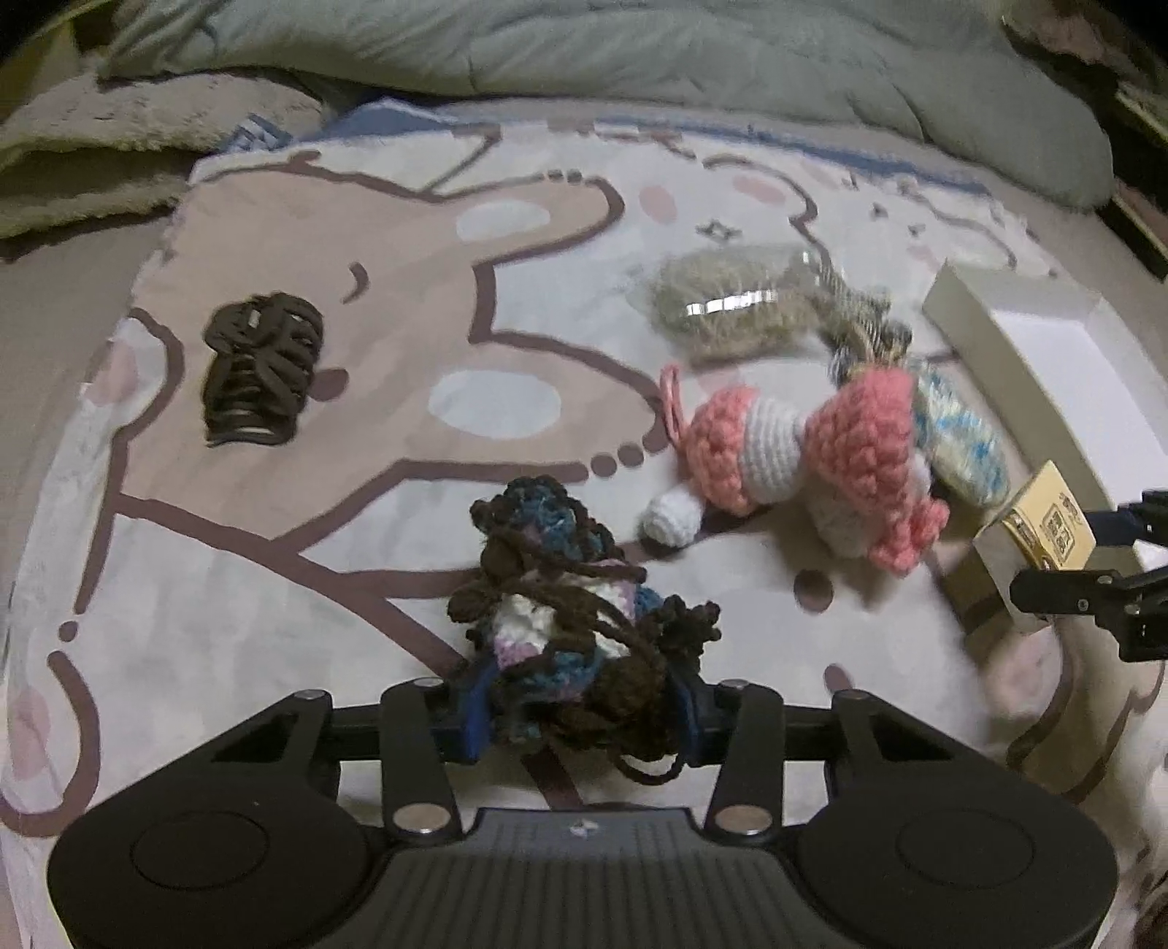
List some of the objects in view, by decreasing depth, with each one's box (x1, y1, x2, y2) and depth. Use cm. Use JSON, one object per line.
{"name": "clear plastic wrapped bundle", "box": [645, 245, 830, 362], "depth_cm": 27.0}
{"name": "blue white crocheted item", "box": [905, 359, 1010, 508], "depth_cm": 21.6}
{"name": "pink white crocheted doll", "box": [641, 365, 948, 576], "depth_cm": 17.5}

